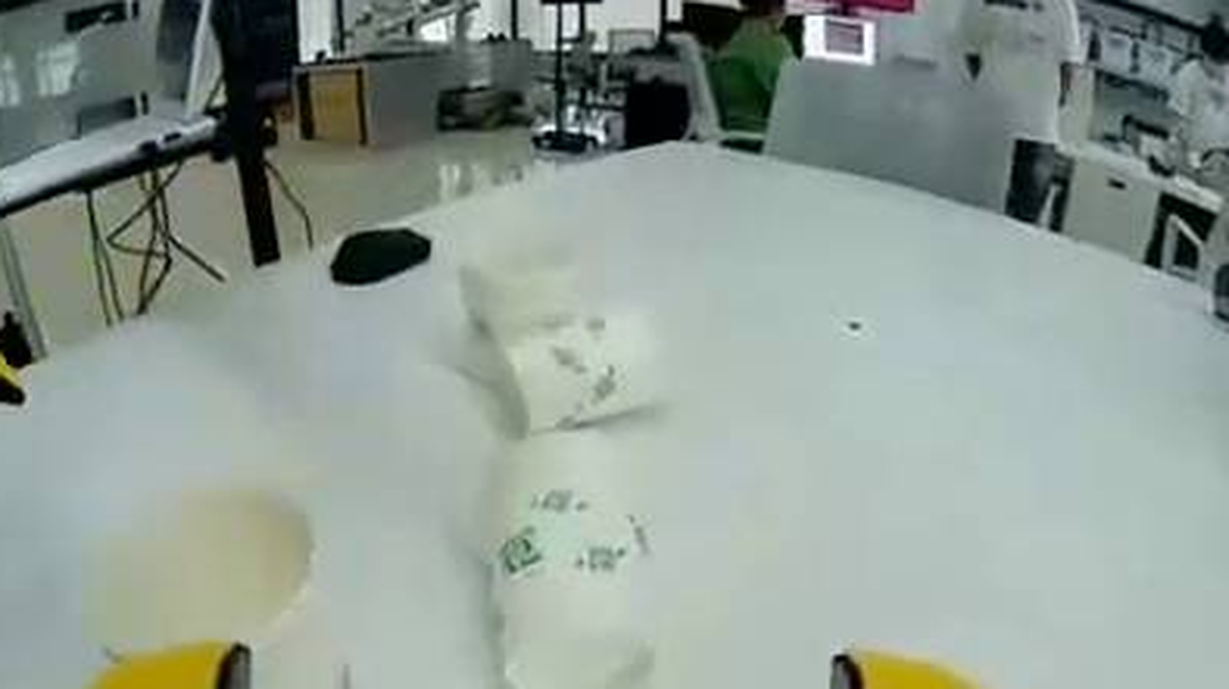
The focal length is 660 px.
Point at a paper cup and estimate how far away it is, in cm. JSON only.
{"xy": [581, 369], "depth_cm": 34.5}
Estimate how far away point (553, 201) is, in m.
0.799
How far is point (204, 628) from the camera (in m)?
0.154
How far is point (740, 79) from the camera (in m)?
1.958
